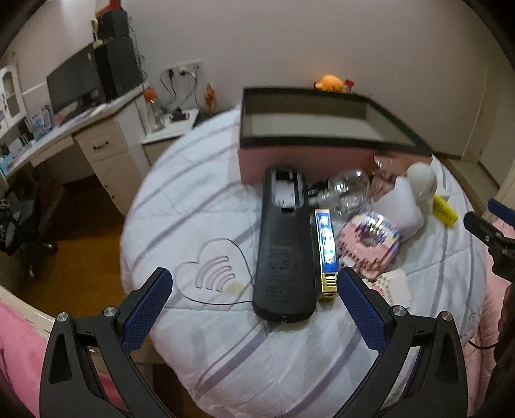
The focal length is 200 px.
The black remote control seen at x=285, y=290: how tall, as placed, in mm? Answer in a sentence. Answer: The black remote control seen at x=285, y=290 rises 26 millimetres from the bed.
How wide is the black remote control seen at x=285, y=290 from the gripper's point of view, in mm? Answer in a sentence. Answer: The width of the black remote control seen at x=285, y=290 is 40 millimetres.
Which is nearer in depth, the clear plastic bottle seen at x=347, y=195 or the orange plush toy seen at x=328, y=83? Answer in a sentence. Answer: Of the clear plastic bottle seen at x=347, y=195 and the orange plush toy seen at x=328, y=83, the lower depth value goes to the clear plastic bottle.
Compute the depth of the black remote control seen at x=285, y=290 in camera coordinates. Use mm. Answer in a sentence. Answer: The black remote control seen at x=285, y=290 lies at roughly 125 millimetres from the camera.
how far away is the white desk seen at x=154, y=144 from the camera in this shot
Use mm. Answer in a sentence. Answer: As far as I can tell, the white desk seen at x=154, y=144 is 960 millimetres from the camera.
